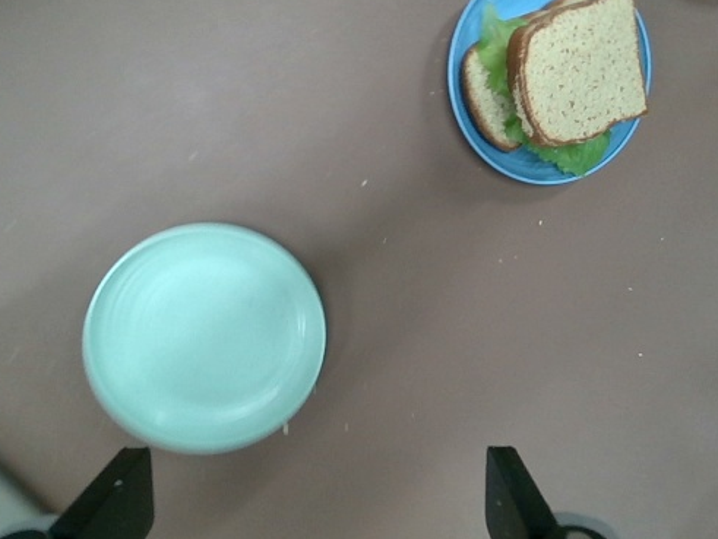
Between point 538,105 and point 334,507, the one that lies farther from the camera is point 334,507.
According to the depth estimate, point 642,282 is 0.59 metres from the camera.
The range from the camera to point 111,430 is 0.51 metres.
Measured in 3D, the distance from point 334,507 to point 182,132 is 0.38 metres.
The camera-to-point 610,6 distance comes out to 0.46 metres.
